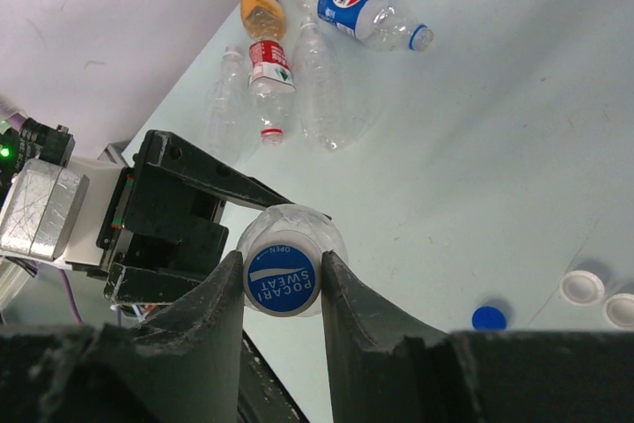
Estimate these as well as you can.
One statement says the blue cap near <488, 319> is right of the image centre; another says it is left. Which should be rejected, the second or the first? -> the second
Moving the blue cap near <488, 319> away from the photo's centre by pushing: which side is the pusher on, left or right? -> left
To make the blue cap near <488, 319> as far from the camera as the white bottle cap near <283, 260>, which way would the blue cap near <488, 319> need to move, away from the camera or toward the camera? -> toward the camera
